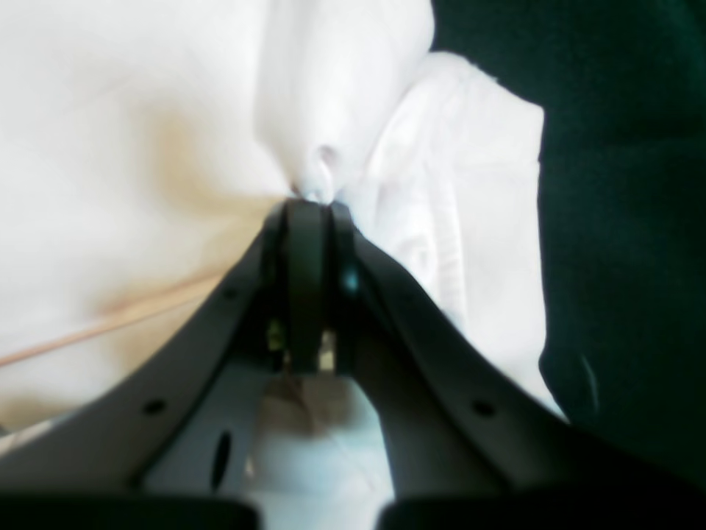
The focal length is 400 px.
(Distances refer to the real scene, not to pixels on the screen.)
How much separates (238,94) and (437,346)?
0.266 feet

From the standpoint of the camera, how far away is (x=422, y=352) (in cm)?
6.9

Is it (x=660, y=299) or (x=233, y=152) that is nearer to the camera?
(x=233, y=152)

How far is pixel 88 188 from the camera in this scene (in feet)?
0.34

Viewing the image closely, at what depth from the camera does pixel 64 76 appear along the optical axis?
10.1 cm

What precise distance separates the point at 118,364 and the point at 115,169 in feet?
0.18

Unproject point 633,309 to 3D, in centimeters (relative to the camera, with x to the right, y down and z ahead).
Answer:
(9.6, 1.5, 14.7)

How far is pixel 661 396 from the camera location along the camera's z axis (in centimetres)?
16.0

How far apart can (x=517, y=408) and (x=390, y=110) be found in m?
0.08

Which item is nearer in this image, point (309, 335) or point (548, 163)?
point (309, 335)

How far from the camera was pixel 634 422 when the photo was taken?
16.2cm

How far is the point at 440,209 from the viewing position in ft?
0.38

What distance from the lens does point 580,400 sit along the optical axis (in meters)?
0.15

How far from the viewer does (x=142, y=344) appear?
111 mm

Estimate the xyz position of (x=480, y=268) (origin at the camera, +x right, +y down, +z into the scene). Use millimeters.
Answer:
(37, 1, 121)

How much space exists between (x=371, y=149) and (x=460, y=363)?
0.06m

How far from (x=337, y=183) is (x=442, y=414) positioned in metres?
0.07

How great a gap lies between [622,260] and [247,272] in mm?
125

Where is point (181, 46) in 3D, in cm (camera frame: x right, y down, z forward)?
(-4.4, -5.5, 9.8)

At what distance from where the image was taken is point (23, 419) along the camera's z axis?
111 mm
